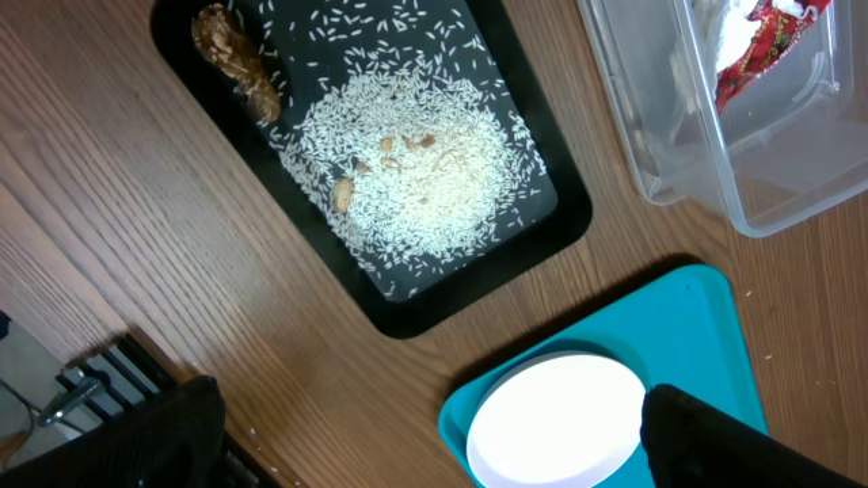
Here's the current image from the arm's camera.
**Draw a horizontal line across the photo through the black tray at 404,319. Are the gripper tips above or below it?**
below

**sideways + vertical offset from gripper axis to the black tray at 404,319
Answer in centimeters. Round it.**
left: 3, down: 14

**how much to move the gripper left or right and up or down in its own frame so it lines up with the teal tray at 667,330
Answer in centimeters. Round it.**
right: 23, down: 19

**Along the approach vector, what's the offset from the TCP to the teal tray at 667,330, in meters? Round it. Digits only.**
0.28

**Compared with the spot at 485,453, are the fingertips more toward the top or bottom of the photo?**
top

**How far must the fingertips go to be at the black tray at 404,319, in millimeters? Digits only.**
271

